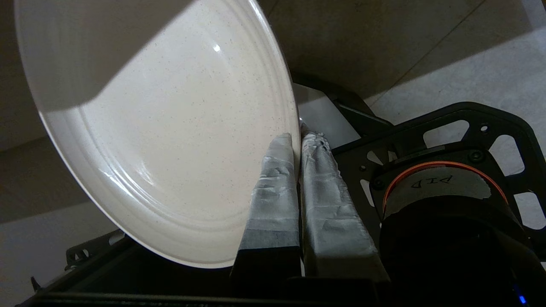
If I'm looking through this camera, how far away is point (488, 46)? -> 25.6 in
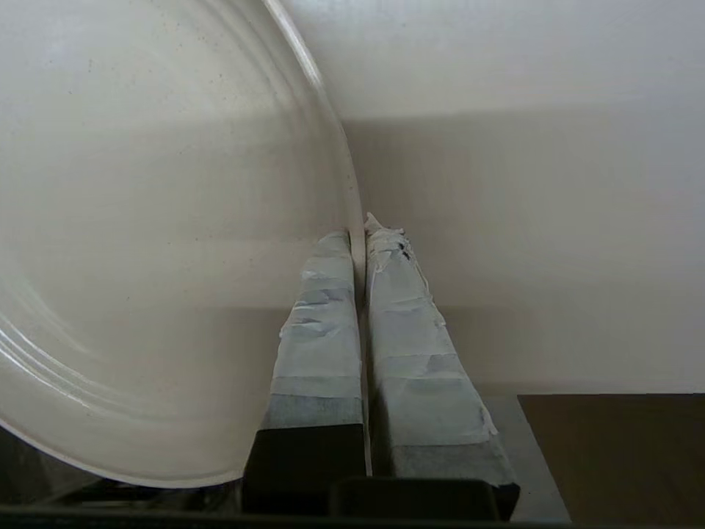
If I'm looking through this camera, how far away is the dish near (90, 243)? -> 7.0 in
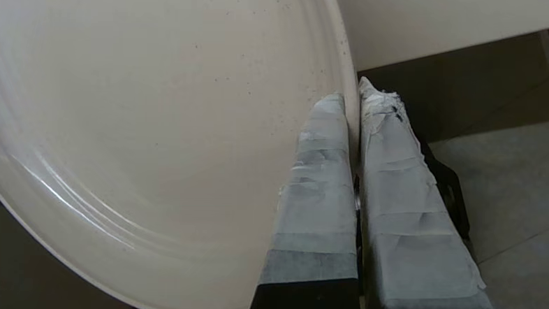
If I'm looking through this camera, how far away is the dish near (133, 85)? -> 7.1 in
